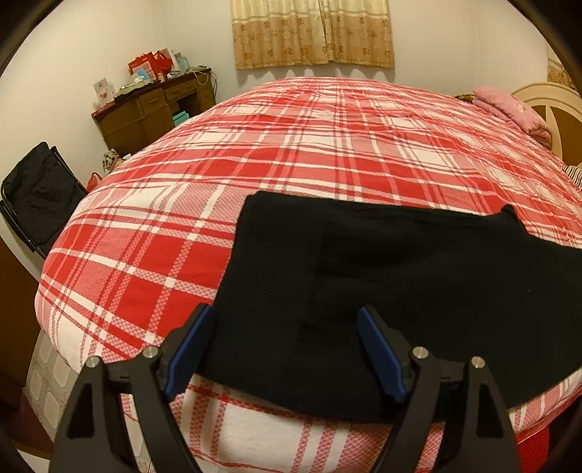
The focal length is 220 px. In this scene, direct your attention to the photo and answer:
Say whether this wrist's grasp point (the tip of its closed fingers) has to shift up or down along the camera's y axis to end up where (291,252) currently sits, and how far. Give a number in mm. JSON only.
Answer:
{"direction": "up", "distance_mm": 33}

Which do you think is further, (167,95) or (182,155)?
(167,95)

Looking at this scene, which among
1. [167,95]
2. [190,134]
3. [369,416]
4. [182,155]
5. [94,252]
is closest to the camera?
[369,416]

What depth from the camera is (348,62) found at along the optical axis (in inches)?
57.91

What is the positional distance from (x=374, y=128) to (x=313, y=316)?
35.3 cm

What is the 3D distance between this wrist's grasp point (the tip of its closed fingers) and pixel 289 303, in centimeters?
1.4

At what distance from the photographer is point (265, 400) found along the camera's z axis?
9.1 centimetres

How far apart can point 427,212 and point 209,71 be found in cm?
253.2

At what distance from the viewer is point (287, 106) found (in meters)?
0.430

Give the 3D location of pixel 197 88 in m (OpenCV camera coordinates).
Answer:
(-0.835, -1.527, 1.589)

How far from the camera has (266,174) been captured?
0.224m

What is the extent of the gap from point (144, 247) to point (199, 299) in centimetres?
7.4

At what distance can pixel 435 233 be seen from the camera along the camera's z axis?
0.136m

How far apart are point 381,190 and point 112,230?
0.886 feet

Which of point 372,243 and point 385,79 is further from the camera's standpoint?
point 385,79

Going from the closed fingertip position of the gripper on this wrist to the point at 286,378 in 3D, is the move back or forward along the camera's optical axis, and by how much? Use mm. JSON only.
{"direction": "back", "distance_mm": 37}

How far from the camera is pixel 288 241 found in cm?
13.7

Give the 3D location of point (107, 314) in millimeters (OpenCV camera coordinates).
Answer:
(-131, 47, 121)

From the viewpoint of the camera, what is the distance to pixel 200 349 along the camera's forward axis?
91 mm

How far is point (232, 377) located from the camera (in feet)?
0.316

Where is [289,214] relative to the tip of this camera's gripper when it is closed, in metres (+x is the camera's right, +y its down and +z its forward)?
(0.003, -0.058, 0.013)

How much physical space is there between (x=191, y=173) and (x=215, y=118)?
0.241m

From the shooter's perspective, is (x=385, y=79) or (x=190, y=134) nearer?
(x=190, y=134)

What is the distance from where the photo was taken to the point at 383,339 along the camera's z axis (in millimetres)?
80

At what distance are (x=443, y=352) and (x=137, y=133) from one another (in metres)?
1.853

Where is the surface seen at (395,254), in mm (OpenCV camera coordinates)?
(70, 3, 130)

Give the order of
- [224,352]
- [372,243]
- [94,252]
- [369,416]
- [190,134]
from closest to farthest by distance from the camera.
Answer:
[369,416] < [224,352] < [372,243] < [94,252] < [190,134]
